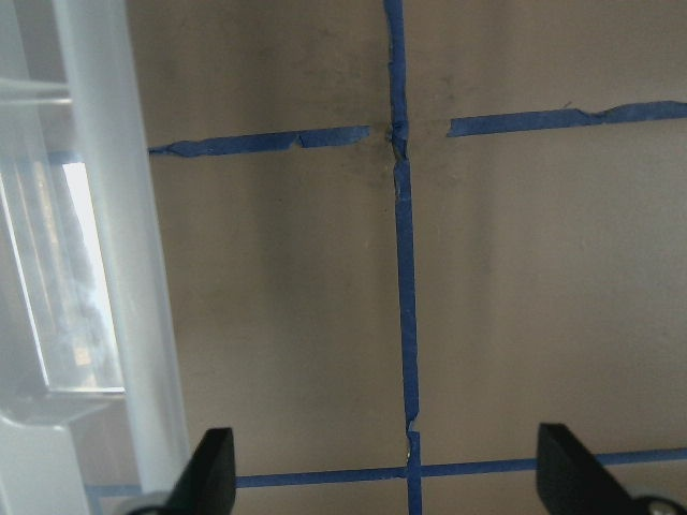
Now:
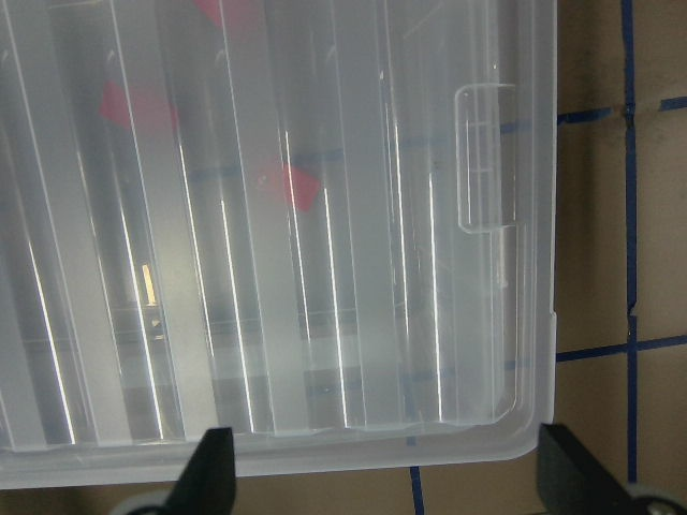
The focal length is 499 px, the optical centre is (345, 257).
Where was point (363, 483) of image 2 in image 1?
out of view
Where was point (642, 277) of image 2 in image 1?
[426, 380]
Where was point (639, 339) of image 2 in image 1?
[423, 462]
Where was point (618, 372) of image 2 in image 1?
[396, 503]
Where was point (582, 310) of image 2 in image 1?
[338, 420]
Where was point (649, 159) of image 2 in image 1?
[433, 211]
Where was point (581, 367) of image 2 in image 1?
[341, 493]
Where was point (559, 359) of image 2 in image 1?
[310, 481]
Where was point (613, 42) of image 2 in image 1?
[368, 17]
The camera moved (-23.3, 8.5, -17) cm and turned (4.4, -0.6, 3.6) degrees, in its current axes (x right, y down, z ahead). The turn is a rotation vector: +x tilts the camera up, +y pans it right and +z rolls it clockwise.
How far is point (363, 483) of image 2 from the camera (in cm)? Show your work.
Match in image 1: out of view, so can't triangulate
Depth by eye ≈ 55.1 cm
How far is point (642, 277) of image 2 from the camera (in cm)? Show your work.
Match in image 1: (426, 380)
Lens distortion: small
With the camera's turn undone = (426, 380) rotated by (-4.4, 0.6, -3.6) degrees = (442, 416)
Shift in x = 442 − 642 = -200 px
Pixels from centre = 442 − 345 = 97 px
Depth = (focal length × move right − pixels from centre × move ahead) ÷ shift = (499 × (-23.3) − 97 × (-17)) ÷ (-200) = (-11626.7 − (-1649)) ÷ (-200) = -9977.7 ÷ (-200) = 49.9 cm
